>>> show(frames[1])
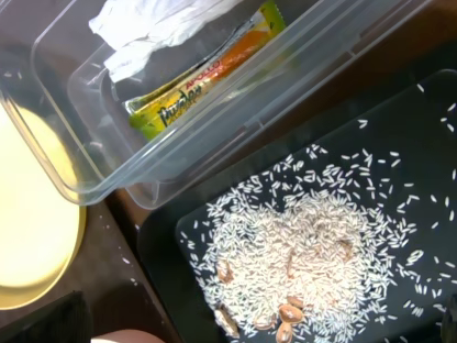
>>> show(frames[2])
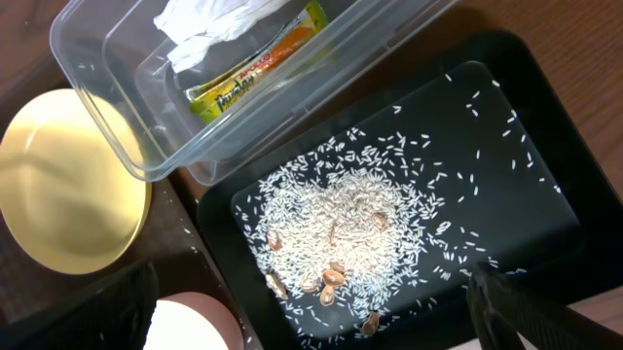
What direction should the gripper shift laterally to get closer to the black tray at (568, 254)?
right
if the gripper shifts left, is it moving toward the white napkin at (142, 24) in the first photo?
yes
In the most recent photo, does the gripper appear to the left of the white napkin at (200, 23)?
no
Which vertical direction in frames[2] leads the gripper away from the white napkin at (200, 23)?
down
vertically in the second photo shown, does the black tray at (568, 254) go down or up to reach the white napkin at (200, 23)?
up
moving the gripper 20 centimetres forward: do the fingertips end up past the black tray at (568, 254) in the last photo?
yes
